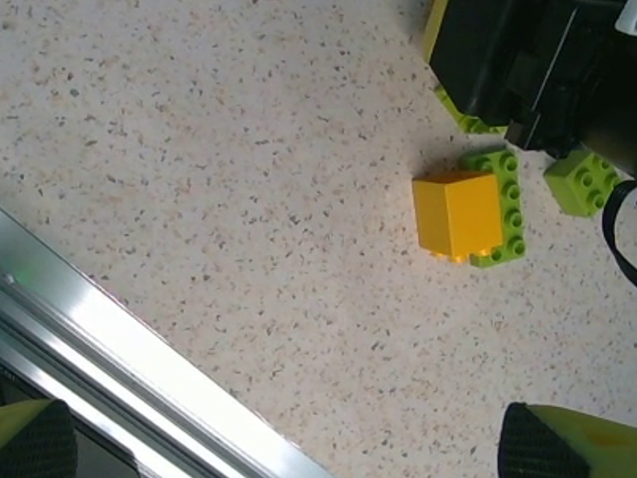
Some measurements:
Of the small light green brick located at x=583, y=181 or the yellow lego located at x=457, y=201, which would a right-moving sweep hit last?
A) the small light green brick
B) the yellow lego

A

Would moving the gripper left in the camera's view bring it closer to the small light green brick located at x=583, y=181?
A) yes
B) no

B

